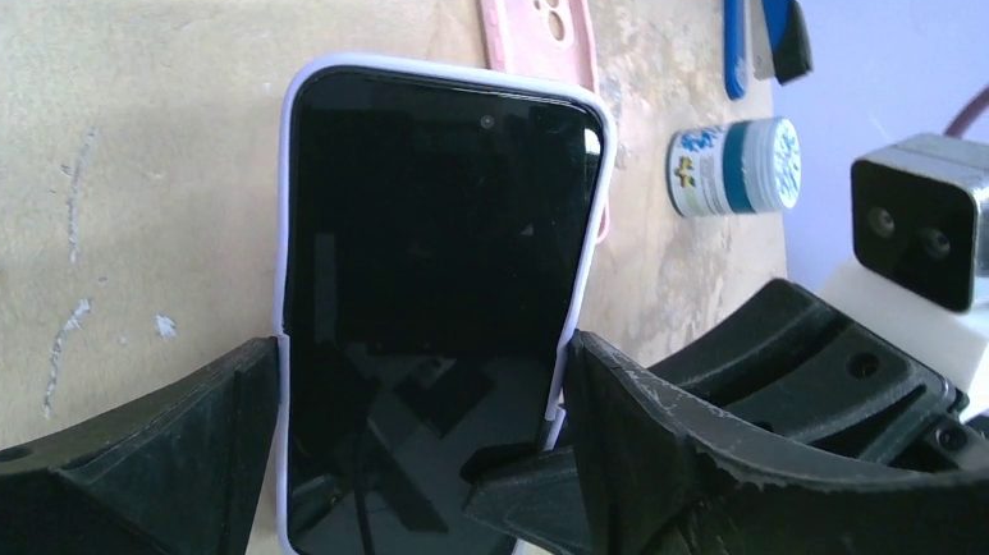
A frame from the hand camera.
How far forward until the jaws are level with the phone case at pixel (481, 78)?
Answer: 22 mm
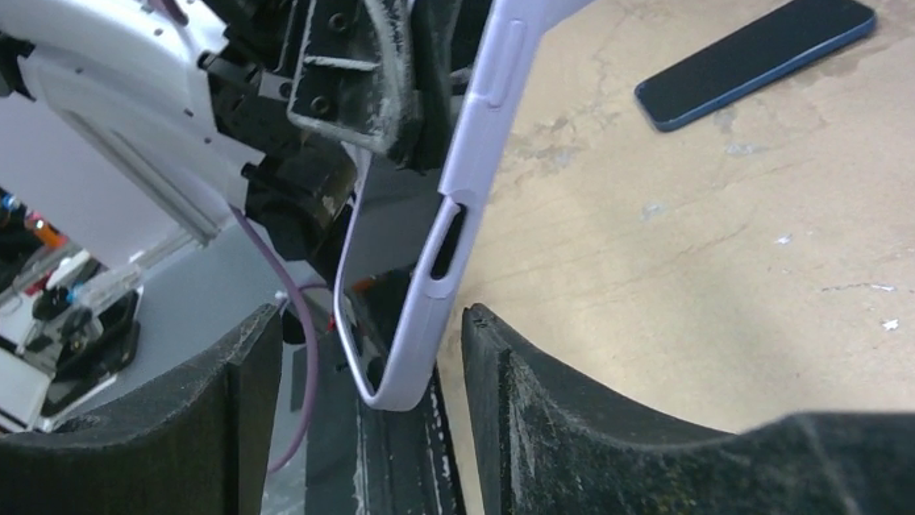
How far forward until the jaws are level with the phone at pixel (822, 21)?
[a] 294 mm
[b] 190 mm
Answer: a
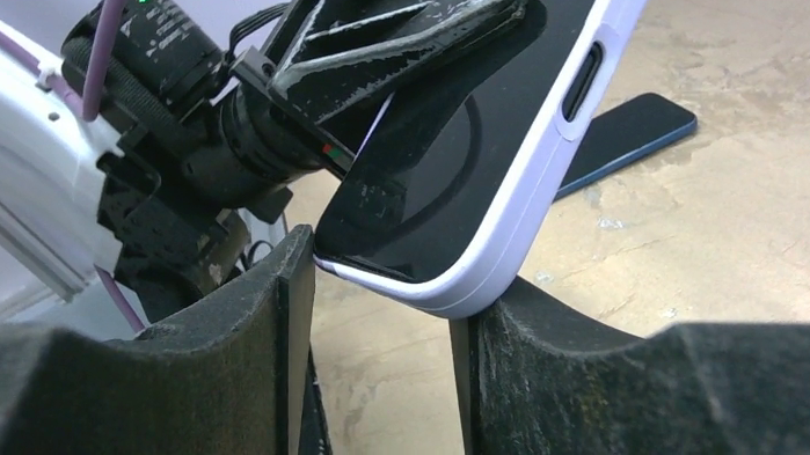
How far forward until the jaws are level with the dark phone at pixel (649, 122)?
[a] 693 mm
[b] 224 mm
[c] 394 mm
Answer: b
